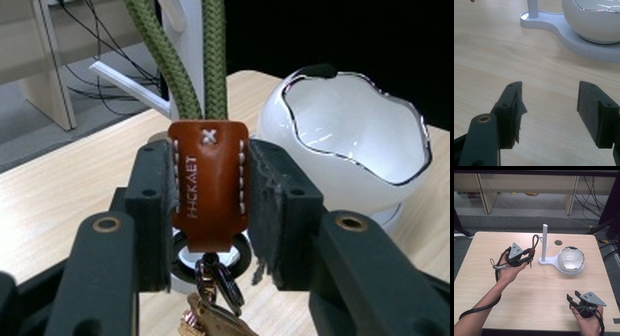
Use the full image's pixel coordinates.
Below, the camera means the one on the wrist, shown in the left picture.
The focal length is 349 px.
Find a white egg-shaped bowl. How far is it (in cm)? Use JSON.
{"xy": [356, 136], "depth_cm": 32.4}
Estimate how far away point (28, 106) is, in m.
1.94
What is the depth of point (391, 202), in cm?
24.8
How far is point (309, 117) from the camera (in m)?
0.33
